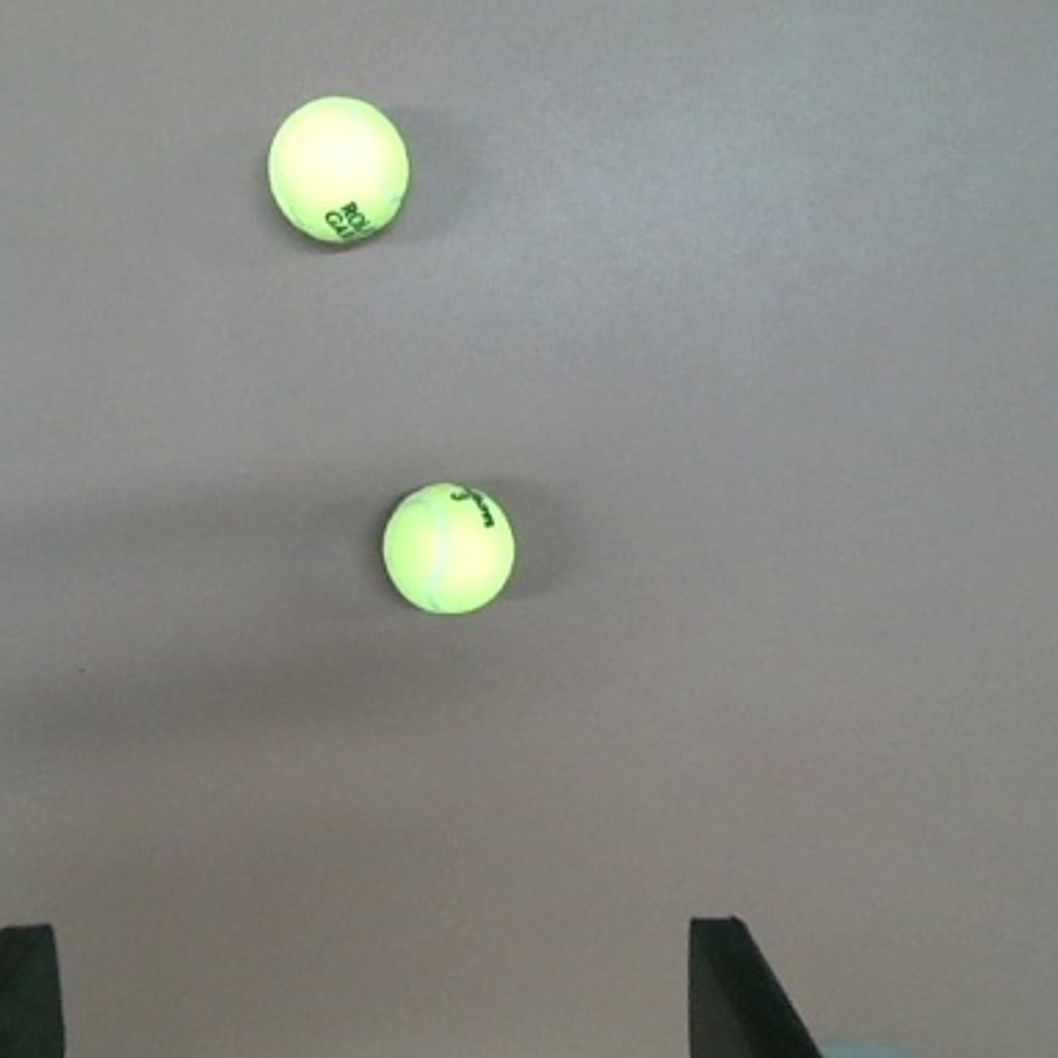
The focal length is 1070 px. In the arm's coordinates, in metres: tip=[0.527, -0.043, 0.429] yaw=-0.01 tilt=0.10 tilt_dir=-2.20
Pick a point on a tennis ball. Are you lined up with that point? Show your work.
Tennis ball: pixel (448, 534)
Going straight down, the gripper lands at: (458, 526)
Offset right in the picture ~ -0.004 m
Offset up in the picture ~ -0.003 m
Picture right, in the arm's axes = (cos(yaw), sin(yaw)) = (cos(-0.01), sin(-0.01)) = (1.000, -0.010)
Picture up, in the arm's axes = (-sin(yaw), cos(yaw)) = (0.010, 1.000)
Move = offset right * picture right + offset up * picture up = -0.004 * (1.000, -0.010) + (-0.003) * (0.010, 1.000) = (-0.004, -0.003) m
Goal = tip + move = (0.527, -0.043) + (-0.004, -0.003) = (0.523, -0.046) m
Length of the move = sqrt((-0.004)**2 + (-0.003)**2) = 0.005 m
Lined up (within 0.02 m)? 0.005 < 0.02, so yes
